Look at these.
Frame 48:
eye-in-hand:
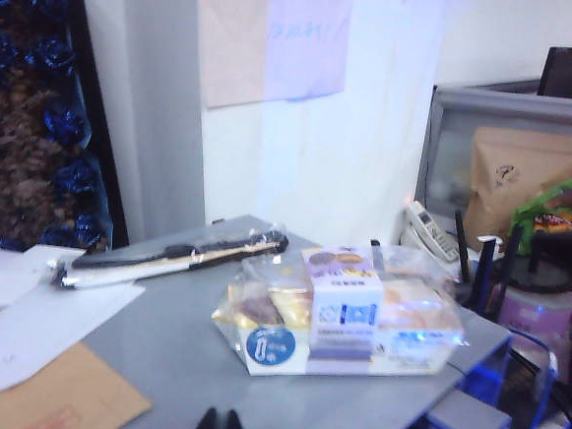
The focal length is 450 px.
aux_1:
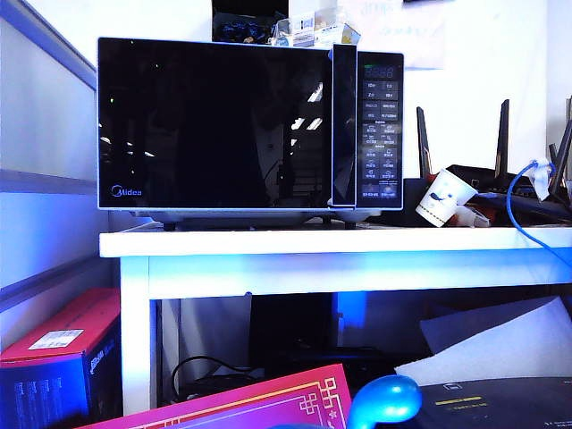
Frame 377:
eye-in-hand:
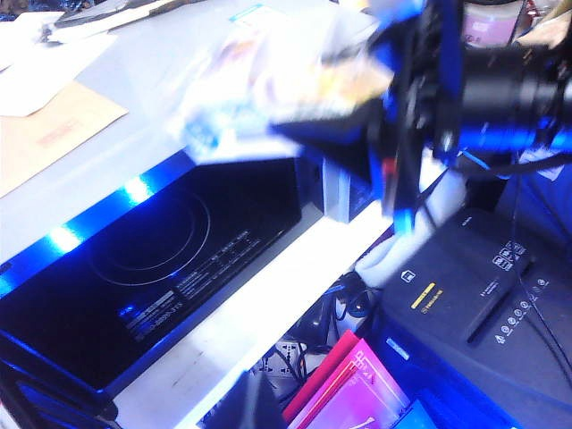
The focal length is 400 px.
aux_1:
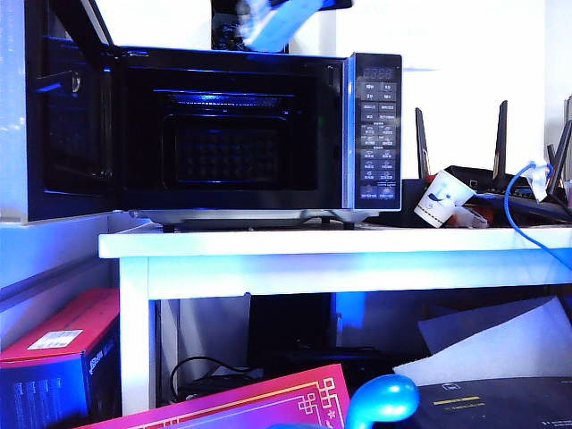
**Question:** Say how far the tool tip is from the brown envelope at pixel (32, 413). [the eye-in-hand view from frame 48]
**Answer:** 7.9 inches

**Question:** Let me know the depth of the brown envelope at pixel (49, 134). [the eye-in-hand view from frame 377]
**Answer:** 13.0 inches

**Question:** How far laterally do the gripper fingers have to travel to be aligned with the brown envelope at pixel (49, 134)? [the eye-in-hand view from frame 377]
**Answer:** 7.5 inches left

